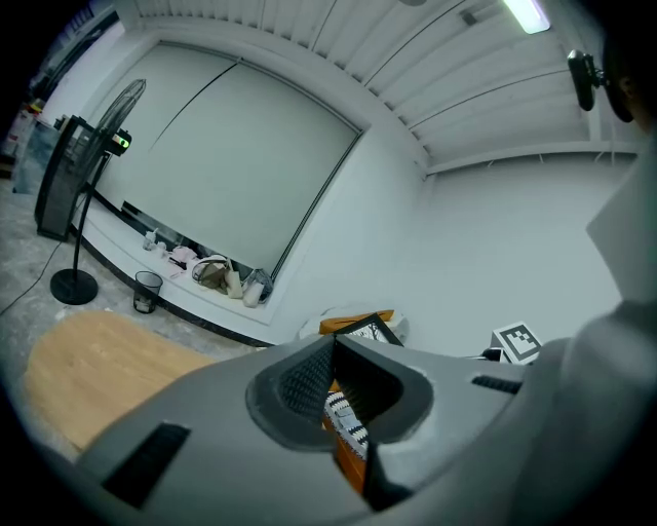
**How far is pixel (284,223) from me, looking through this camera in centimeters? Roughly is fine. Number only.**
144

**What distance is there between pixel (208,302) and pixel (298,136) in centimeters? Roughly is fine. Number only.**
175

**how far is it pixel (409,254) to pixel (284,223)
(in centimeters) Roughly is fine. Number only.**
133

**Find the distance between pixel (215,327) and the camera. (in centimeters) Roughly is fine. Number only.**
111

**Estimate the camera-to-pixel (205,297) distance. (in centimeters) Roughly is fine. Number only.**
105

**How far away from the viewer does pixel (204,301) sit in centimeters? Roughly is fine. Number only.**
105

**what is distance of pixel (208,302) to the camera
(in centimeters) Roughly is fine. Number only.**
107

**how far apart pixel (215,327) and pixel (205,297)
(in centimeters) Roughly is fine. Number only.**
28

